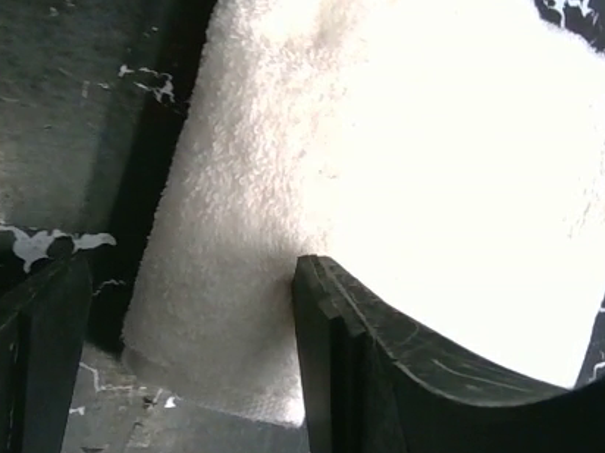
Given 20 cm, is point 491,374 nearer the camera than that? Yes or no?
Yes.
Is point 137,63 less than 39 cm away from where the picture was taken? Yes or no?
Yes.
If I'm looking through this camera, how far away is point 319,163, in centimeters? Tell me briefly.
Roughly 16.5 cm.
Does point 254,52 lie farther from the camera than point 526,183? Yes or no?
No.
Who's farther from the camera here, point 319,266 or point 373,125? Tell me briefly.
Probably point 373,125.
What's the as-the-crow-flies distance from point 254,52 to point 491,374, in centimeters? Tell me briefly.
Estimated: 10.2 cm.
